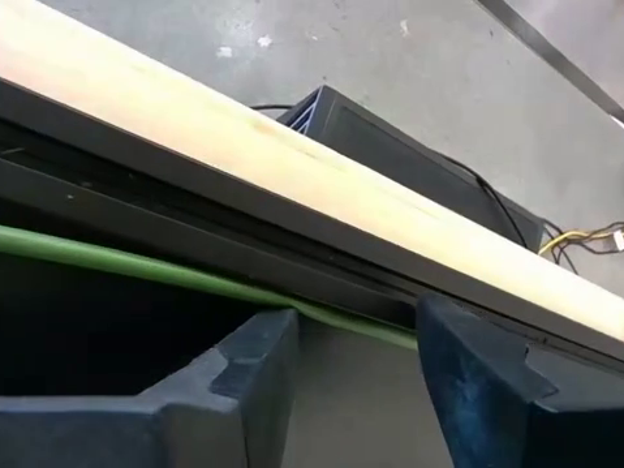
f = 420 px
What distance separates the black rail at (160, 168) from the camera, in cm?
It's about 9.1 centimetres away.
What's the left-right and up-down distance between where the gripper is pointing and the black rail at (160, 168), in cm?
The offset is 4.4 centimetres left and 3.8 centimetres up.
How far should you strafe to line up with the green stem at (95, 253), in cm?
5.5 centimetres left.
